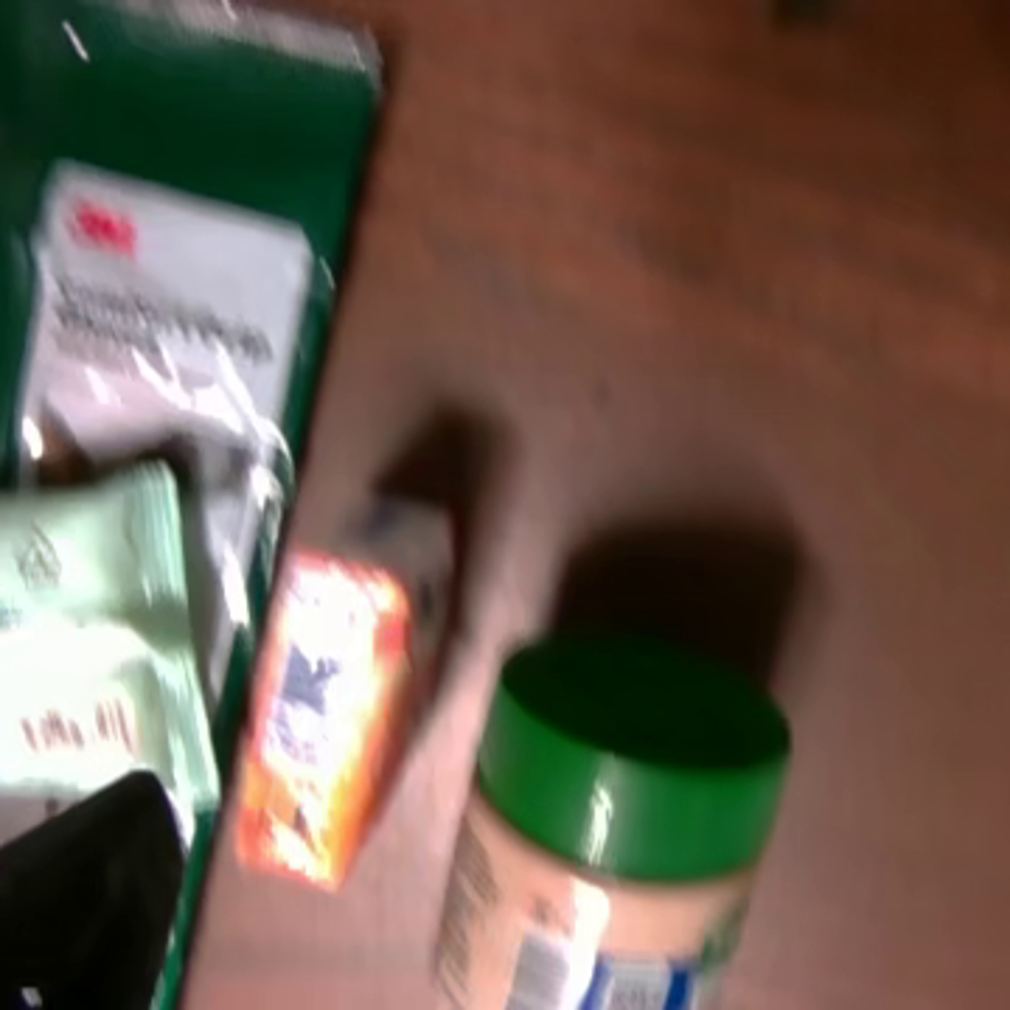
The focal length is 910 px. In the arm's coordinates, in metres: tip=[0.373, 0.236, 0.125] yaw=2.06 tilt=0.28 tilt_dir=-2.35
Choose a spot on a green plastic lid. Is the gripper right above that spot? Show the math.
Green plastic lid: at (635, 742)
Going straight down, the gripper lands at: (654, 555)
Offset right in the picture ≈ -0.001 m
Offset up in the picture ≈ -0.025 m
Picture right, in the arm's axes = (cos(yaw), sin(yaw)) = (cos(2.06), sin(2.06)) = (-0.470, 0.883)
Picture up, in the arm's axes = (-sin(yaw), cos(yaw)) = (-0.883, -0.470)
Move = offset right × picture right + offset up × picture up = -0.001 × (-0.470, 0.883) + (-0.025) × (-0.883, -0.470) = (0.023, 0.011) m
New position = tip + move = (0.373, 0.236) + (0.023, 0.011) = (0.396, 0.247) m
Length of the move = √(0.023² + 0.011²) = 0.025 m
Lined up (within 0.02 m)? 0.025 ≥ 0.02, so no
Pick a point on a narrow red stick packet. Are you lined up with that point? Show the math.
Narrow red stick packet: at (343, 677)
Going straight down, the gripper lands at: (654, 555)
Offset right in the picture ≈ -0.060 m
Offset up in the picture ≈ -0.015 m
Picture right, in the arm's axes = (cos(yaw), sin(yaw)) = (cos(2.06), sin(2.06)) = (-0.470, 0.883)
Picture up, in the arm's axes = (-sin(yaw), cos(yaw)) = (-0.883, -0.470)
Move = offset right × picture right + offset up × picture up = -0.060 × (-0.470, 0.883) + (-0.015) × (-0.883, -0.470) = (0.041, -0.046) m
New position = tip + move = (0.373, 0.236) + (0.041, -0.046) = (0.414, 0.190) m
Length of the move = √(0.041² + (-0.046)²) = 0.062 m
Lined up (within 0.02 m)? 0.062 ≥ 0.02, so no
